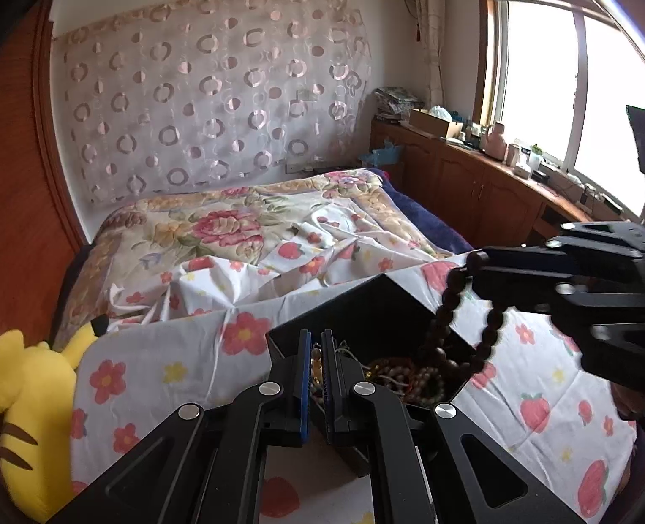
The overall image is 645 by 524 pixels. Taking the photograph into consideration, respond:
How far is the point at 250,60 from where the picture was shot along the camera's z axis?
1326 millimetres

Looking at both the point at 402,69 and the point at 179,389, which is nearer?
the point at 179,389

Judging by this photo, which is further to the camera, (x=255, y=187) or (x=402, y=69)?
(x=402, y=69)

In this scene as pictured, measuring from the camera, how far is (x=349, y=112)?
181.7 cm

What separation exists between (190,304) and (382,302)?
44.3 centimetres

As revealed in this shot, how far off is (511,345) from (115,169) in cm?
216.7

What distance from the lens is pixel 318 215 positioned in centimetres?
100.5

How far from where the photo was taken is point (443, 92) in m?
1.59

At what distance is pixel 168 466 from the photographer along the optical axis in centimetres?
3.9

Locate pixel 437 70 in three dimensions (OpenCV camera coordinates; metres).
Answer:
(0.903, -1.503, 1.466)

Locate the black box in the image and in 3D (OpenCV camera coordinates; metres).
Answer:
(385, 307), at (0.061, 0.044, 0.246)

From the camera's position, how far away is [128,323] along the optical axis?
47.1cm

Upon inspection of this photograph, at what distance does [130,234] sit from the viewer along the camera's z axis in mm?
801

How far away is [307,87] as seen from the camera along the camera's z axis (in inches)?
62.79

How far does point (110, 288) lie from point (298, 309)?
62.6cm

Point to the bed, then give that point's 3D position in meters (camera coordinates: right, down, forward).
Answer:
(156,366), at (-0.168, 0.104, 0.209)

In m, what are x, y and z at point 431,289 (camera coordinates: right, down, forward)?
(0.141, 0.035, 0.315)

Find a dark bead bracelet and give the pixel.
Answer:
(448,319)

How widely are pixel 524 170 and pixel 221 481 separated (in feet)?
5.19

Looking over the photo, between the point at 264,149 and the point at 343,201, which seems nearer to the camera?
the point at 343,201
